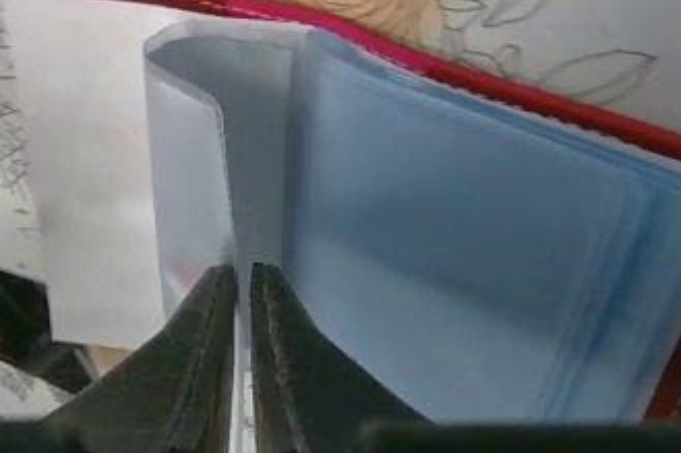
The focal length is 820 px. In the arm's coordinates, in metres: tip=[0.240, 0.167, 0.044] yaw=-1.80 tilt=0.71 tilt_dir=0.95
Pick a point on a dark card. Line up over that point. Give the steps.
Dark card: at (1, 311)
Going straight down, the gripper lands at: (330, 207)
Offset right in the picture ≈ -0.145 m
Offset up in the picture ≈ -0.121 m
Picture right, in the arm's axes = (cos(yaw), sin(yaw)) = (cos(-1.80), sin(-1.80)) = (-0.227, -0.974)
Picture up, in the arm's axes = (-sin(yaw), cos(yaw)) = (0.974, -0.227)
Move = offset right × picture right + offset up × picture up = -0.145 × (-0.227, -0.974) + (-0.121) × (0.974, -0.227) = (-0.085, 0.169) m
Target = tip + move = (0.240, 0.167) + (-0.085, 0.169) = (0.155, 0.336) m
Distance to move = √((-0.085)² + 0.169²) = 0.189 m
Already lined up (within 0.02 m)? 0.189 ≥ 0.02, so no
